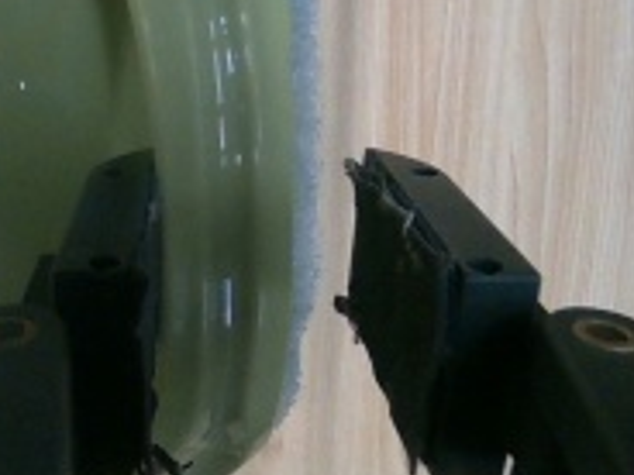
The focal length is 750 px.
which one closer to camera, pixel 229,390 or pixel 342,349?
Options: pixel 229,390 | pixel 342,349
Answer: pixel 229,390
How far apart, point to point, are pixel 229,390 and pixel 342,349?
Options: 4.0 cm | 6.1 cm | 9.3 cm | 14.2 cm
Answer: 14.2 cm
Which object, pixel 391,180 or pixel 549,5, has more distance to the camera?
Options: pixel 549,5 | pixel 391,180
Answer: pixel 549,5
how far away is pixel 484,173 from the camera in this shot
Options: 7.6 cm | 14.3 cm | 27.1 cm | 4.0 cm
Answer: 27.1 cm
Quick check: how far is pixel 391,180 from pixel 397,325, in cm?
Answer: 2.1 cm.
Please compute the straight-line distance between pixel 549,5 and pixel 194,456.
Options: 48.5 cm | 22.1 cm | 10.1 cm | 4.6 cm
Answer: 22.1 cm
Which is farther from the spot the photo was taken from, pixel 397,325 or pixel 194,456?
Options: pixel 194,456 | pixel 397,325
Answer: pixel 194,456
